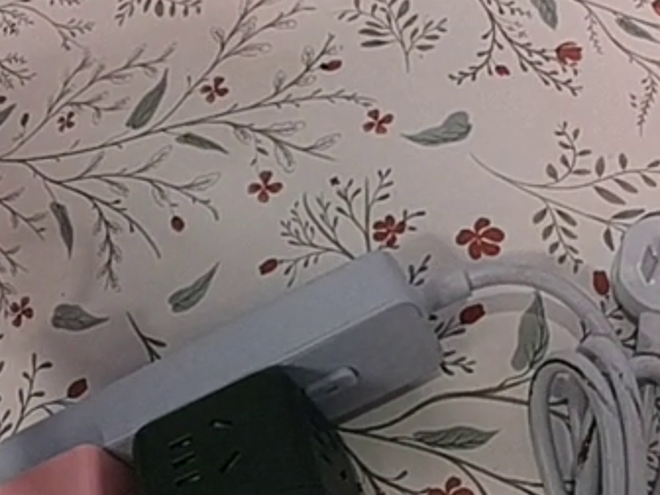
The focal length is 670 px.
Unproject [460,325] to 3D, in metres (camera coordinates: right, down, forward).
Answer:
(0.047, 0.028, 0.239)

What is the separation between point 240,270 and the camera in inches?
10.66

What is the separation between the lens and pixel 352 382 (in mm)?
213

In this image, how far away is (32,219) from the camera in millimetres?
315

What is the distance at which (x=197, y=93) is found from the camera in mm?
312

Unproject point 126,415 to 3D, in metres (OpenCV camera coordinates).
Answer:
(-0.068, 0.055, 0.211)

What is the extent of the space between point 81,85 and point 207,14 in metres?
0.078

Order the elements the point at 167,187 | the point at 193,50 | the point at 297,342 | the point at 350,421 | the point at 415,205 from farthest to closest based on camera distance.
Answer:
the point at 193,50 > the point at 167,187 > the point at 415,205 > the point at 350,421 > the point at 297,342

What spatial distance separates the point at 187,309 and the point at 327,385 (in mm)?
86

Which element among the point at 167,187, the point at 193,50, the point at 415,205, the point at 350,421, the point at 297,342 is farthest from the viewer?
the point at 193,50

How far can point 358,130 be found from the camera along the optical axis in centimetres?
27.9

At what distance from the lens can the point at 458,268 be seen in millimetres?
246

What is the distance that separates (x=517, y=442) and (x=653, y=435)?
48 millimetres

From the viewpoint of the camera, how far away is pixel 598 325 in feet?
0.686

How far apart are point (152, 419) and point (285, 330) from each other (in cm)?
5.2

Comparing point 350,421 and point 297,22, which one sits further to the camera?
point 297,22

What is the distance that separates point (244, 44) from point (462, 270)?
0.156 metres

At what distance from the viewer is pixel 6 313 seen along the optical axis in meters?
0.299

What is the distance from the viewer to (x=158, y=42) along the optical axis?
333 millimetres

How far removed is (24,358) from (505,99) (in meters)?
0.242

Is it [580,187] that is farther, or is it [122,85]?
[122,85]

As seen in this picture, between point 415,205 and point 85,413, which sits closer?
point 85,413

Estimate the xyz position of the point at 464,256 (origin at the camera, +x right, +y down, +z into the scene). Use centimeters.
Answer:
(5.0, 0.3, 24.8)
